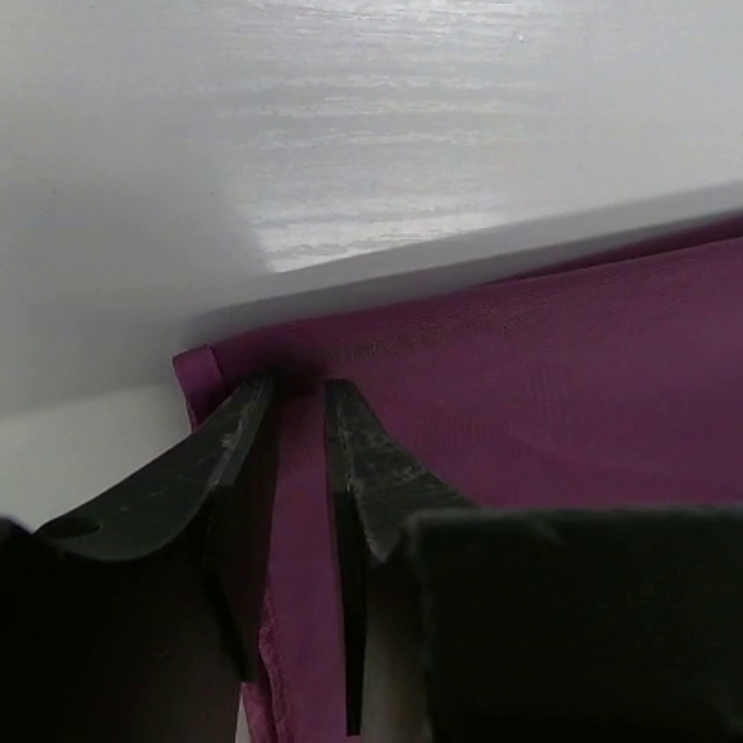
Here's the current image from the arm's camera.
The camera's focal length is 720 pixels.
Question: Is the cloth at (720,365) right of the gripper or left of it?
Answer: Right

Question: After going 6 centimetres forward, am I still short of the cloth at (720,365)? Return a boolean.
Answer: False

